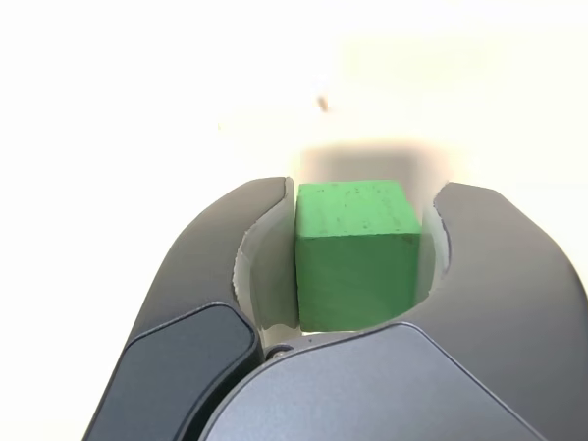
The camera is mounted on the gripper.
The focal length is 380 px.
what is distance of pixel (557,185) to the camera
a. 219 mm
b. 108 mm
a. 219 mm
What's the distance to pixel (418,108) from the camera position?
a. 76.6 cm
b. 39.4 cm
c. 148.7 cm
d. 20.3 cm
d. 20.3 cm
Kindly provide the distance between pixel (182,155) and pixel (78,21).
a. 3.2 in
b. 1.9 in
a. 3.2 in
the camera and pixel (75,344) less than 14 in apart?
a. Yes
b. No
a. Yes
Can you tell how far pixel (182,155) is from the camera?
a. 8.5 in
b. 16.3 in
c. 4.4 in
a. 8.5 in
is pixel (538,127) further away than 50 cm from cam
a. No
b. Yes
a. No
